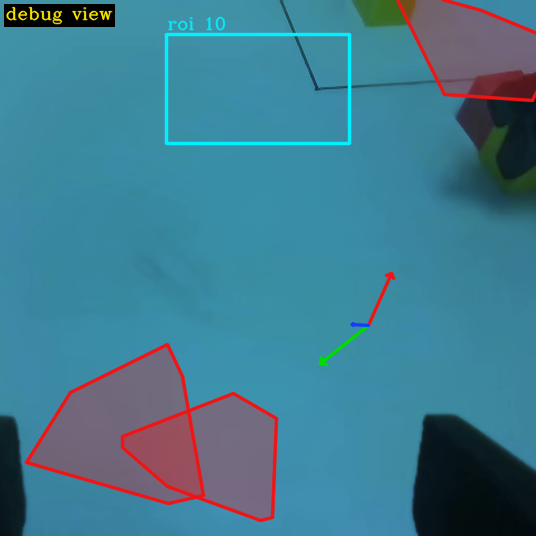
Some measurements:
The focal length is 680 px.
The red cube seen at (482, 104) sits 388 millimetres from the gripper's fingertips.
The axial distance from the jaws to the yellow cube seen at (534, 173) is 312 millimetres.
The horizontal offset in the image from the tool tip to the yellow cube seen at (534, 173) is 202 millimetres to the right.
